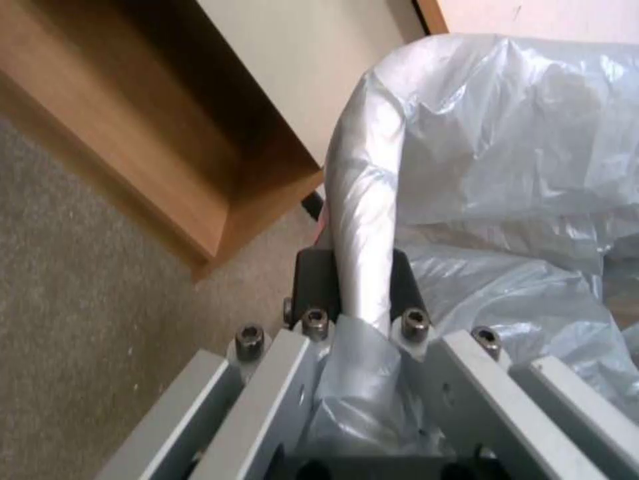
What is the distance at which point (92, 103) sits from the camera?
0.42 meters

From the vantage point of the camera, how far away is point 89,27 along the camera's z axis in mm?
448

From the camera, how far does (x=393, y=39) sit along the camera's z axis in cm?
27.4

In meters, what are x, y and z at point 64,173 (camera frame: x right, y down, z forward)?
(-0.336, -0.067, 0.423)

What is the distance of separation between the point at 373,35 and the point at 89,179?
39.7 centimetres

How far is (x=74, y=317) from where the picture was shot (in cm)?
38.9

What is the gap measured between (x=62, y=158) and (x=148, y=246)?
135 mm

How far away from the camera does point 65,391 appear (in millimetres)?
362

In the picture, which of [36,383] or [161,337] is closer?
[36,383]

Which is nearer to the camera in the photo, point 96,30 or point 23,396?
point 23,396

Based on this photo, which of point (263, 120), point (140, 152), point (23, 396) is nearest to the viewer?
point (23, 396)

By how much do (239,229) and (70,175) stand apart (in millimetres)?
228

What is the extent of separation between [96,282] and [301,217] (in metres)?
0.50

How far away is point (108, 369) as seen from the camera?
402 millimetres

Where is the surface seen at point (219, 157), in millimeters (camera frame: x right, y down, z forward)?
(-177, -111, 575)

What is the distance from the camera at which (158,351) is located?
45.9 centimetres

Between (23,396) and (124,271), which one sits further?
(124,271)

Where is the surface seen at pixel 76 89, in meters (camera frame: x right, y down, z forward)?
(-0.308, -0.144, 0.408)

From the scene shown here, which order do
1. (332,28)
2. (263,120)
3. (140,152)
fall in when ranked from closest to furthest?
1. (332,28)
2. (140,152)
3. (263,120)

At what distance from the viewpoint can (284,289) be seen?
71.7 cm

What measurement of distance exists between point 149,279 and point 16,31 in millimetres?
267

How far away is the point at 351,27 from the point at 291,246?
0.54 meters

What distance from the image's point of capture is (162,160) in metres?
0.48
